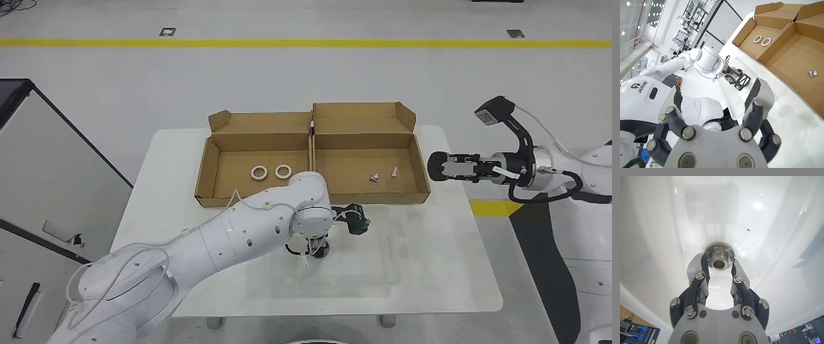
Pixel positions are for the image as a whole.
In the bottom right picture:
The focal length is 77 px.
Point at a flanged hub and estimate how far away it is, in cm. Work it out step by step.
Location: (719, 255)
Opposite edges: (717, 242), (723, 270)
Size in the image = √((723 - 717)² + (270 - 242)²) = 29 px
True size ≈ 4.9 cm
Distance = focal length · true size / size in the image = 77 · 4.9 / 29 = 13.0 cm
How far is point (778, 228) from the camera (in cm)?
11.2
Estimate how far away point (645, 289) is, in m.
0.129
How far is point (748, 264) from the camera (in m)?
0.156
